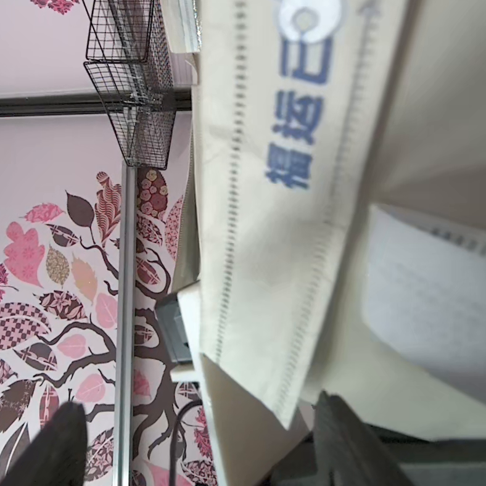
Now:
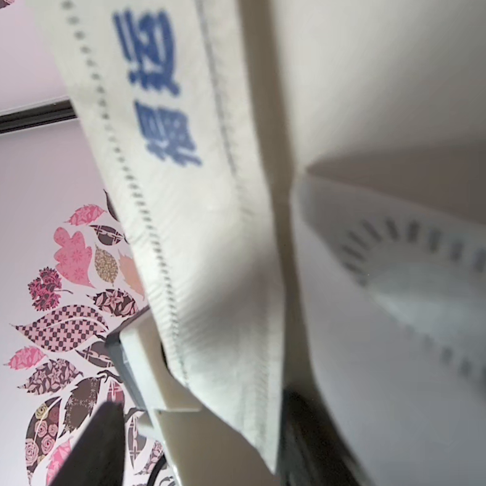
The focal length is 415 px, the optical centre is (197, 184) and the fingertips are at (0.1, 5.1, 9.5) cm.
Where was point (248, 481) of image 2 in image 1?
[267, 439]
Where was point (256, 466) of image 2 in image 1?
[273, 424]
